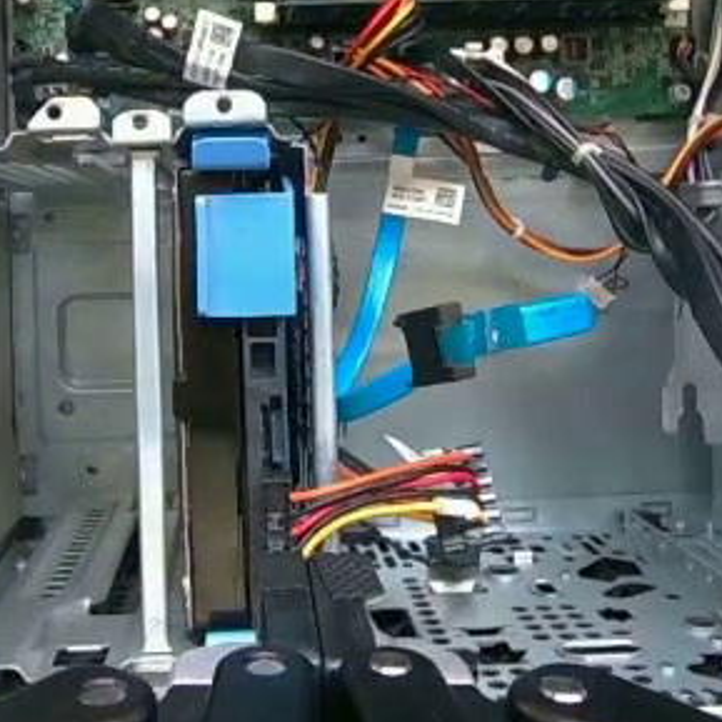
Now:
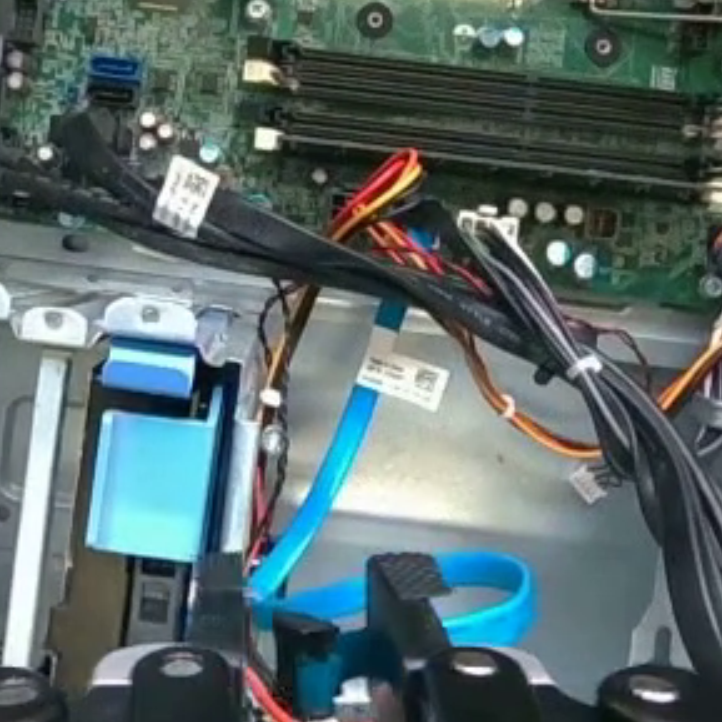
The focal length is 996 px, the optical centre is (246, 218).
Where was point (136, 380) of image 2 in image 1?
[222, 159]
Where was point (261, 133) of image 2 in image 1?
[259, 7]
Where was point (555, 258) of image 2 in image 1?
[539, 86]
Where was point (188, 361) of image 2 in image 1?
[263, 139]
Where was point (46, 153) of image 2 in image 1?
[63, 57]
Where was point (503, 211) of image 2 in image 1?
[487, 46]
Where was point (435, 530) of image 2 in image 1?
hidden
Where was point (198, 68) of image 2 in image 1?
out of view
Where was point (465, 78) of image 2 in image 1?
out of view
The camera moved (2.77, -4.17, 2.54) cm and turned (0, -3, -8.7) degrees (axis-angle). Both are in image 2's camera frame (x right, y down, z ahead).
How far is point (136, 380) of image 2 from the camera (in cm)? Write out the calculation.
Match in image 1: (222, 159)
Lens distortion: small
Without the rotation = (222, 159) rotated by (0, 3, 8.7) degrees = (283, 160)
Parallax in y = 160 - 380 = -220 px
Pixels from centre = 160 - 218 = -58 px
Depth = (focal length * move down - pixels from centre * move ahead) / parallax = (996 * (-4.17) - (-58) * 2.54) / (-220) = (-4153.32 - (-147.32)) / (-220) = -4006 / (-220) = 18.2 cm
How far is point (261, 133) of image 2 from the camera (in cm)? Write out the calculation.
Match in image 1: (259, 7)
Lens distortion: small
Without the rotation = (259, 7) rotated by (0, 3, 8.7) degrees = (343, 15)
Parallax in y = 15 - 133 = -118 px
Pixels from centre = 15 - 218 = -203 px
Depth = (focal length * move down - pixels from centre * move ahead) / parallax = (996 * (-4.17) - (-203) * 2.54) / (-118) = (-4153.32 - (-515.62)) / (-118) = -3637.7 / (-118) = 30.8 cm
